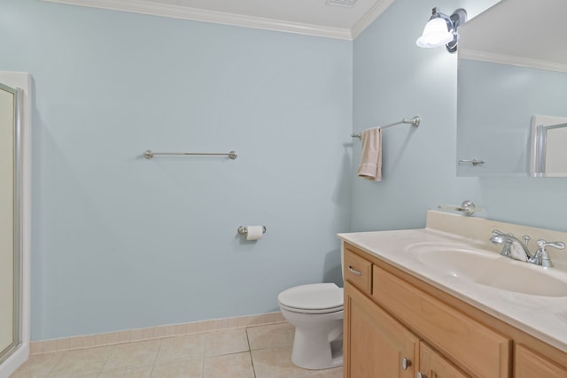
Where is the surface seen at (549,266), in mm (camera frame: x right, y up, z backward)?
(822, -238, -895)

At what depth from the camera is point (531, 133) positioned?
3.34ft

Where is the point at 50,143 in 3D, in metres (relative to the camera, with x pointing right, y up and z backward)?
(-1.46, 0.28, -1.83)

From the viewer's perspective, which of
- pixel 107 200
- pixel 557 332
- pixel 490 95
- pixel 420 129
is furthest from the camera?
pixel 107 200

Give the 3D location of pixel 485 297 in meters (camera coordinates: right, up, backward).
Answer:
(0.47, -0.25, -0.67)

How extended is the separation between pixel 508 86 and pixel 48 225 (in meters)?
2.53

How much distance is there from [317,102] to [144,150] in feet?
4.28

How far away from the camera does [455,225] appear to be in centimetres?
132

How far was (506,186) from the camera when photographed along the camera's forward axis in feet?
3.73

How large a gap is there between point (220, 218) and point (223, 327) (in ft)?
2.62

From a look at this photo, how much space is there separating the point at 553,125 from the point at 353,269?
2.84 ft

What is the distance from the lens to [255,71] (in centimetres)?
213

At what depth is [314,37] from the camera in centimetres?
222

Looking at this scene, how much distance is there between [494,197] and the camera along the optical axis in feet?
3.87

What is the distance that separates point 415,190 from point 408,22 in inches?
37.6

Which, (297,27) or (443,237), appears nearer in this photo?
(443,237)

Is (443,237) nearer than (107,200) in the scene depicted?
Yes

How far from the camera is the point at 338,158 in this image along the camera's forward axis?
2.31 meters

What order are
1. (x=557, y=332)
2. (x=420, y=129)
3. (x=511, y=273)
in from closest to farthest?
(x=557, y=332) → (x=511, y=273) → (x=420, y=129)

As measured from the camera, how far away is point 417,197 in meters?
1.59

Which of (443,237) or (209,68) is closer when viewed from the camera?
(443,237)

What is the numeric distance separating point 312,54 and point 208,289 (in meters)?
1.92

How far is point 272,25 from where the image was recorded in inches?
83.7
